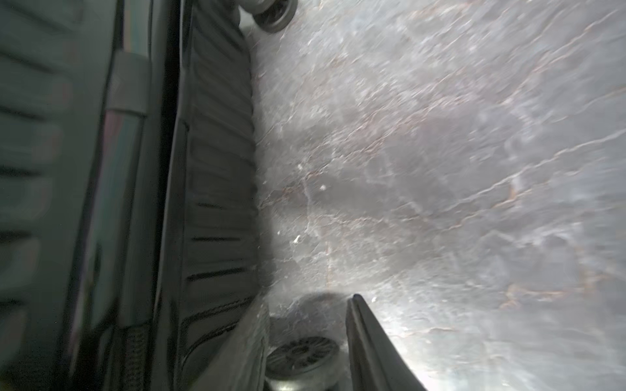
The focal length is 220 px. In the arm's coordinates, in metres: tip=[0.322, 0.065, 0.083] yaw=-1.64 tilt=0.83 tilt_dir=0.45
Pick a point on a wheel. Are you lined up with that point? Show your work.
Wheel: pixel (272, 21)
Where the gripper would land, going straight down: (359, 288)
Offset right in the image ≈ -0.076 m
Offset up in the image ≈ 0.247 m
Image right, in the arm's axes = (cos(yaw), sin(yaw)) = (cos(-1.64), sin(-1.64)) = (-0.069, -0.998)
Image up, in the arm's axes = (-sin(yaw), cos(yaw)) = (0.998, -0.069)
Move = offset right × image right + offset up × image up = -0.076 × (-0.069, -0.998) + 0.247 × (0.998, -0.069) = (0.252, 0.059) m
New position = tip + move = (0.322, 0.065) + (0.252, 0.059) = (0.574, 0.124) m
Length of the move = √(0.252² + 0.059²) = 0.259 m
Lined up (within 0.02 m)? 0.259 ≥ 0.02, so no
